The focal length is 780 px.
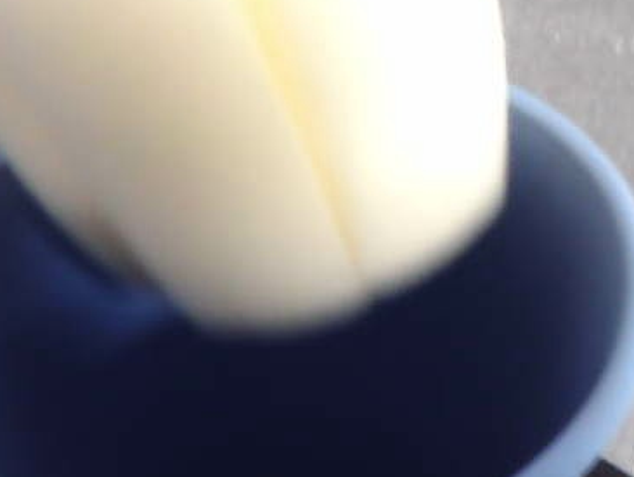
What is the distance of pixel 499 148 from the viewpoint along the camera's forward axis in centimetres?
9.9

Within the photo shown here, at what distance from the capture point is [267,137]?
0.273ft

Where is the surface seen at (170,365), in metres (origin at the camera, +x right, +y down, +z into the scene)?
(-0.024, 0.020, 0.125)

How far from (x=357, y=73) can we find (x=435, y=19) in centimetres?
1.1

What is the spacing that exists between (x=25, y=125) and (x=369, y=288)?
0.047 m

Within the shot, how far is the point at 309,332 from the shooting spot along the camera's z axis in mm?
130

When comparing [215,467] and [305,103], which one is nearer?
[305,103]

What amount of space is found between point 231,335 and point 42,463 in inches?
1.46

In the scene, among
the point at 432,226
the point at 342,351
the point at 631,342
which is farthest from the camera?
the point at 342,351

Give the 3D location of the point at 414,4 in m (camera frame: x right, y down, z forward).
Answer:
(0.010, -0.025, 0.084)

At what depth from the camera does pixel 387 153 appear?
0.299 feet

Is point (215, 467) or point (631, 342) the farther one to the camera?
point (215, 467)

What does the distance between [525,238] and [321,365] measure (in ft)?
0.164

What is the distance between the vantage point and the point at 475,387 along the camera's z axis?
12.3 centimetres

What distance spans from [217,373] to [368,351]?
0.026 meters

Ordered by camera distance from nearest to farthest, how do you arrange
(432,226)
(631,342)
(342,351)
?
(631,342) < (432,226) < (342,351)

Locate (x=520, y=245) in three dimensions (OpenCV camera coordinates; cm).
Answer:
(2.7, 0.1, 10.3)

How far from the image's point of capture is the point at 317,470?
0.515 feet

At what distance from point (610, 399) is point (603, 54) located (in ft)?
1.313

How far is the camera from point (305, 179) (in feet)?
0.289

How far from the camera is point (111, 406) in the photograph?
0.116 metres

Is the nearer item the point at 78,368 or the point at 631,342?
the point at 631,342

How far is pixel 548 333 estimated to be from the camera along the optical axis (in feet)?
0.331
